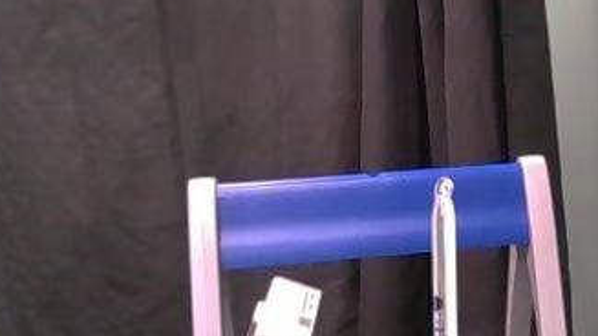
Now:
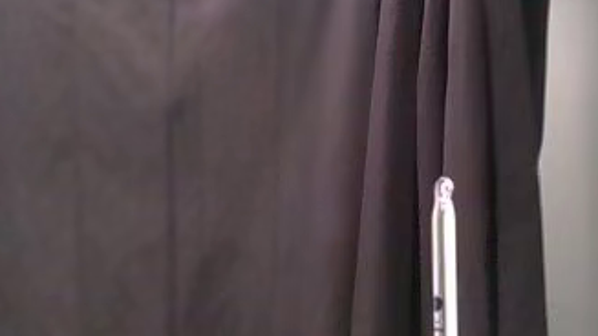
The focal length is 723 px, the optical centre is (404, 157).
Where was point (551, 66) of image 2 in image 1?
out of view
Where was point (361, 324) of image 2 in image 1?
[370, 163]
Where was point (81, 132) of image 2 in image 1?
out of view
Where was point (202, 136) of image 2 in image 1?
out of view
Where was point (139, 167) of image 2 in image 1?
[131, 25]
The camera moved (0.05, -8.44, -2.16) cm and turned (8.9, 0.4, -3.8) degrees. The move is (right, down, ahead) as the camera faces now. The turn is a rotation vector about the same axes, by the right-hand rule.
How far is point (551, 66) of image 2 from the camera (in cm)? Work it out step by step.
Match in image 1: out of view, so can't triangulate
Depth ≈ 147.3 cm
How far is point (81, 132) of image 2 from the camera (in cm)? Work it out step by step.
Match in image 1: out of view, so can't triangulate
Depth ≈ 129.8 cm
